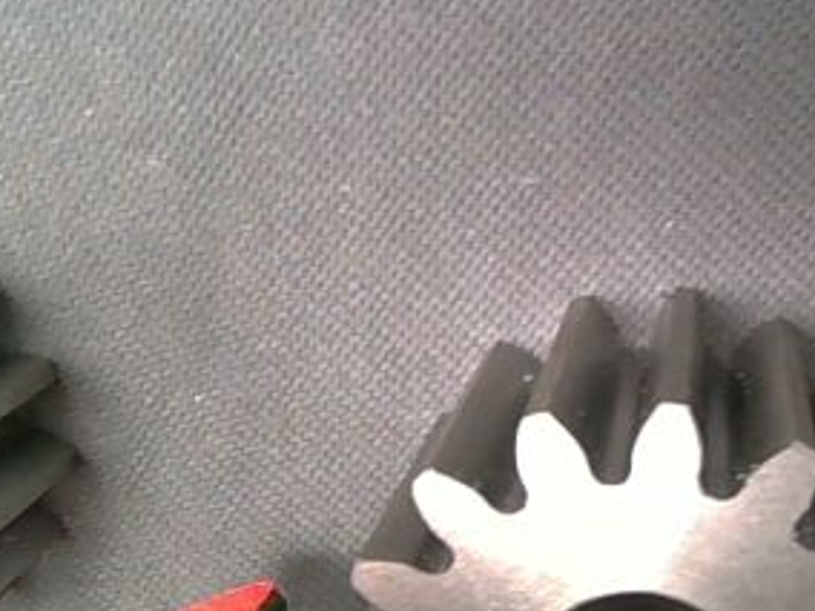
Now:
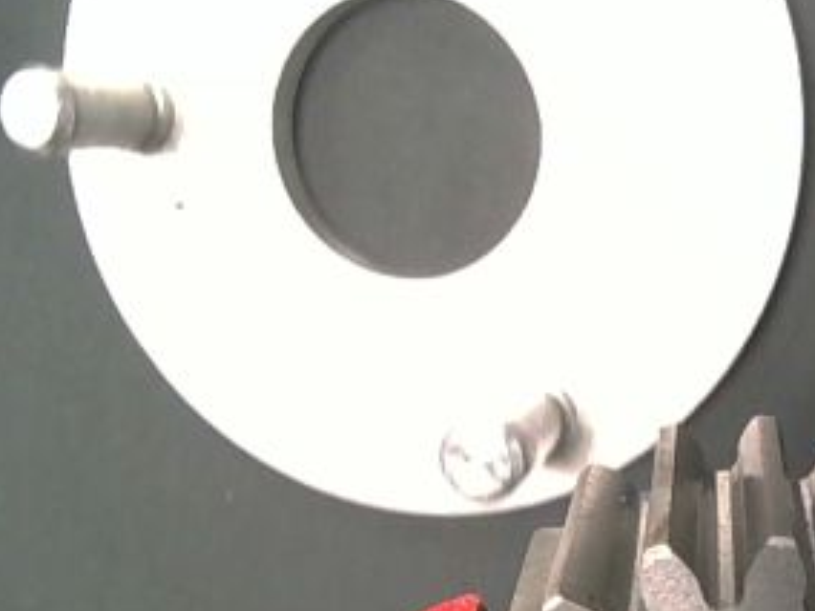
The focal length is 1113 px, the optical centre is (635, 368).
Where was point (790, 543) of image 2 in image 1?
on the gripper
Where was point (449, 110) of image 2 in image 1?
out of view
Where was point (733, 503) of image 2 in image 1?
on the gripper
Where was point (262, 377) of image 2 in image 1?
out of view
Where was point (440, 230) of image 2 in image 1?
out of view
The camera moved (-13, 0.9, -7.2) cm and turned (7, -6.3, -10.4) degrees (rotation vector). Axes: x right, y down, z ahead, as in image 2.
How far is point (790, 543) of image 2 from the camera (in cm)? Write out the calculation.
Same point in image 1: it moves with the camera, so can't triangulate
Depth ~ 7.9 cm
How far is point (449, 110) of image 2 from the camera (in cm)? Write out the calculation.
Same point in image 1: out of view, so can't triangulate
Depth ~ 19.2 cm
